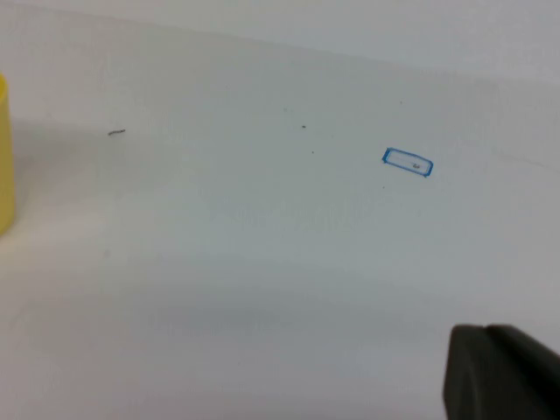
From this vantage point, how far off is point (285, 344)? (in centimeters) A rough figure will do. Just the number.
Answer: 29
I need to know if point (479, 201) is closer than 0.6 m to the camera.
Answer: Yes
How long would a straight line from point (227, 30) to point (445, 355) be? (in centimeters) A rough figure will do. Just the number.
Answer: 38
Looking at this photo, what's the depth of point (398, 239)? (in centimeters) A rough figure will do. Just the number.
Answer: 36
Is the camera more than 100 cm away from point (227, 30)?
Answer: No
